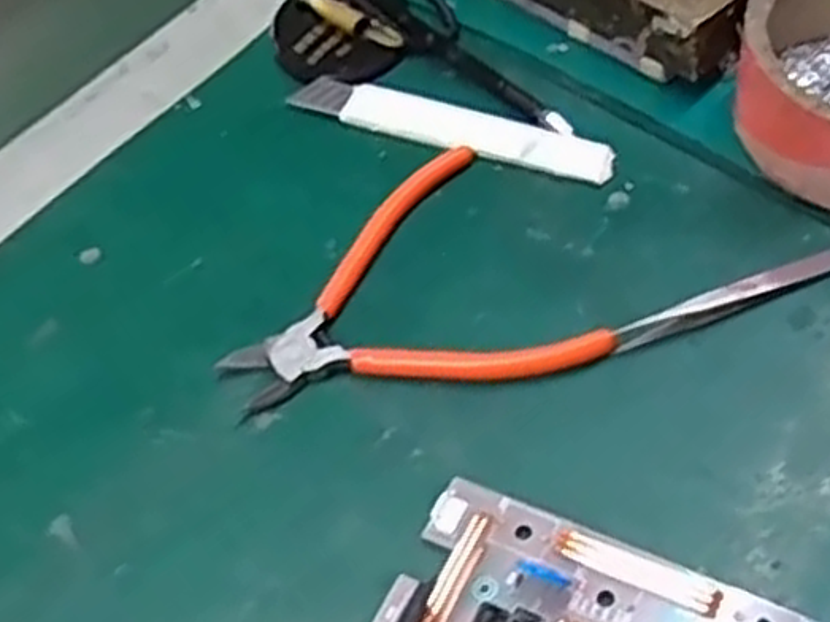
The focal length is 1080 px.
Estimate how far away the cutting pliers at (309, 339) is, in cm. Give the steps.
Edges: (216, 369), (615, 339)
True span across the line of sight ≈ 16.5 cm
Apparent span = √((615 - 216)² + (369 - 339)²) = 400 px
Depth = focal length × true span / apparent span = 1080 × 16.5 / 400 = 44.5 cm
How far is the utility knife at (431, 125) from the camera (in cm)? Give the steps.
Edges: (297, 90), (614, 169)
True span across the line of sight ≈ 15.2 cm
Apparent span = √((614 - 297)² + (169 - 90)²) = 327 px
Depth = focal length × true span / apparent span = 1080 × 15.2 / 327 = 50.2 cm
